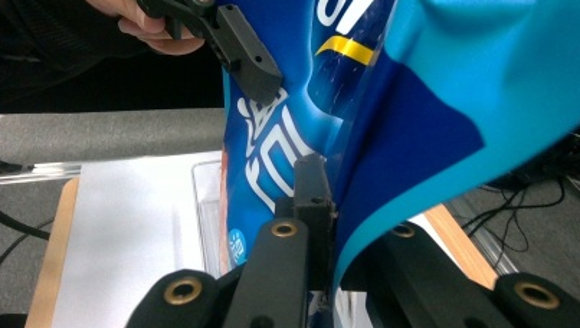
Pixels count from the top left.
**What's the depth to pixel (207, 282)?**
Maybe 6.0 cm.

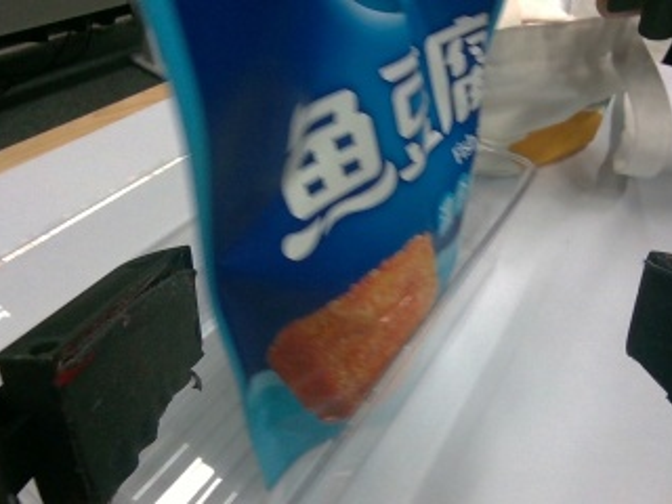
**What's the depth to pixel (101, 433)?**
Maybe 6.9 cm.

